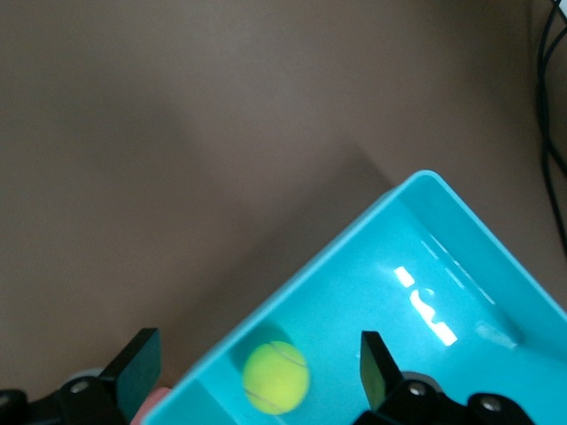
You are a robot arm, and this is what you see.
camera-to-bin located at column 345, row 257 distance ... 35.6 cm.
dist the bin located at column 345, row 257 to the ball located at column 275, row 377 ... 13.5 cm.
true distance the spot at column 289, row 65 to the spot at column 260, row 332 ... 27.9 cm.
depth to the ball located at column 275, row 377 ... 32.1 cm.
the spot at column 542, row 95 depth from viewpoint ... 35.2 cm.
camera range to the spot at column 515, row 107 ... 35.4 cm.
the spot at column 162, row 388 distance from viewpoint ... 34.4 cm.
